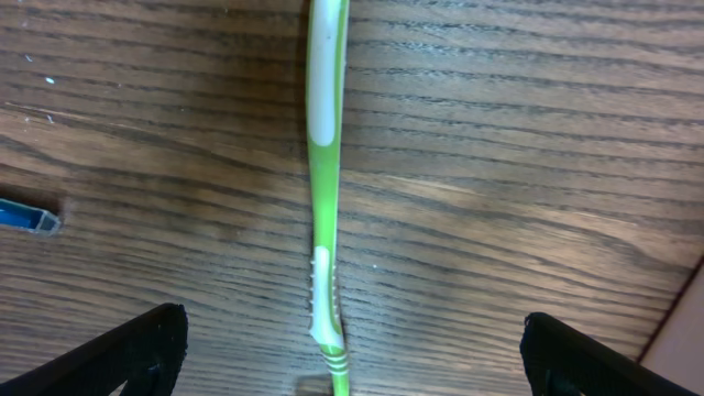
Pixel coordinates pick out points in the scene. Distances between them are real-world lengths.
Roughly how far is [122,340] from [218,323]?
0.06 meters

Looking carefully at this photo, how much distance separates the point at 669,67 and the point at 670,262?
0.230 feet

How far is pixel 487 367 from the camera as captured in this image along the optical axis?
0.14m

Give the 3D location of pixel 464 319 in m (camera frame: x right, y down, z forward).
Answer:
(0.041, 0.045, 0.132)

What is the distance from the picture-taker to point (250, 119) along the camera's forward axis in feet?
0.34

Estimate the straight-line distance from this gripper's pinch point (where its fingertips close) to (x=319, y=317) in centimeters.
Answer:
2.8

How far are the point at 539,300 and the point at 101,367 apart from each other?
133mm

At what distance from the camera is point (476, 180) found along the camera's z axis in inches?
4.51

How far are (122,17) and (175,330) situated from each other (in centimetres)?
8.3

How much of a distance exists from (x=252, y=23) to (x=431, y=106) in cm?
5.5

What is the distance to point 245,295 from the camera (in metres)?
0.12

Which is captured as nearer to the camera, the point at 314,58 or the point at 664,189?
the point at 314,58

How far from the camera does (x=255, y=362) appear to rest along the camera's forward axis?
13.3 cm

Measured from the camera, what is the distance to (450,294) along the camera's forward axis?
0.421 ft

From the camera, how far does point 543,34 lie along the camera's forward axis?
101mm

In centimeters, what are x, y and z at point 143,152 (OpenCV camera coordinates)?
(-6.2, -1.4, 10.5)

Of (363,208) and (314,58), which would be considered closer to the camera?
(314,58)

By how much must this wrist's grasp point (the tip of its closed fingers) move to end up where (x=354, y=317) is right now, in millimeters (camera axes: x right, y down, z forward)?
(2, 9, 34)

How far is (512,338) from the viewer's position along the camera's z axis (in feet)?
0.45

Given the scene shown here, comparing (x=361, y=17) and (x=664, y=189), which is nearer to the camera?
(x=361, y=17)

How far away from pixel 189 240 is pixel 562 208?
0.12 m

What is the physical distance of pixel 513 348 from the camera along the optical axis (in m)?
0.14

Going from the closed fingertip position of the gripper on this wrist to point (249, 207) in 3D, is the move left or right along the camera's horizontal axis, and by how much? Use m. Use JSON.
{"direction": "left", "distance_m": 0.032}

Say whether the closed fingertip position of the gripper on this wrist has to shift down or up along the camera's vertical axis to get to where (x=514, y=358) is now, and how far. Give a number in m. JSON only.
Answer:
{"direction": "down", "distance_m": 0.029}

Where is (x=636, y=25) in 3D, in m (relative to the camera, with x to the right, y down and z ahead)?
(0.081, -0.050, 0.102)
